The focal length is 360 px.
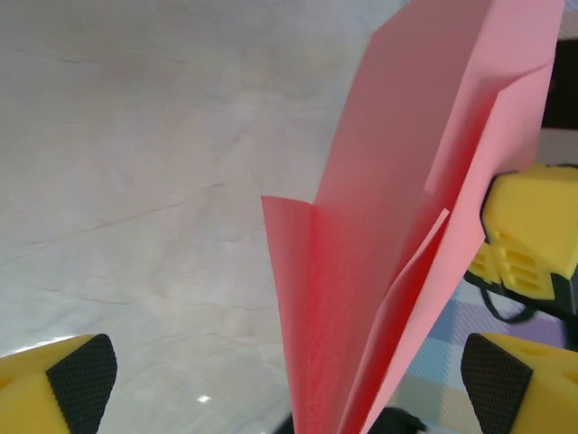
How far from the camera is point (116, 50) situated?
181mm

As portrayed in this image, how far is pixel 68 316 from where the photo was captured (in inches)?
6.96

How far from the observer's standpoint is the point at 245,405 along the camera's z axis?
346 millimetres

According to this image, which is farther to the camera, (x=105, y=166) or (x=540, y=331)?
(x=540, y=331)

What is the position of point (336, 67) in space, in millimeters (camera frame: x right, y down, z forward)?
(64, -183, 429)

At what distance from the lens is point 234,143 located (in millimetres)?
276

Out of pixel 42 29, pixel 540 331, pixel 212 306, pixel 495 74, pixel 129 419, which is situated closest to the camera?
pixel 495 74

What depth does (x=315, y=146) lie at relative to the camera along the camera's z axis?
1.333 feet

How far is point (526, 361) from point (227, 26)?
0.260 metres

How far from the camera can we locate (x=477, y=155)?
0.358ft

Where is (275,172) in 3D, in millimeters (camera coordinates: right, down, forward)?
(-8, -44, 337)

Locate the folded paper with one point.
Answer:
[388,235]

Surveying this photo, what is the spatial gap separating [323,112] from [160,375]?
31.7cm

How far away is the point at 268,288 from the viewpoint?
35.6 cm

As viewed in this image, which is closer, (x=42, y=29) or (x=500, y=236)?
(x=500, y=236)

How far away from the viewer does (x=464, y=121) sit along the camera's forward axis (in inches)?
4.38

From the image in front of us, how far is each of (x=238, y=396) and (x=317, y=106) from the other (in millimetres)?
311

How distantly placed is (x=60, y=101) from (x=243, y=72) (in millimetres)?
146
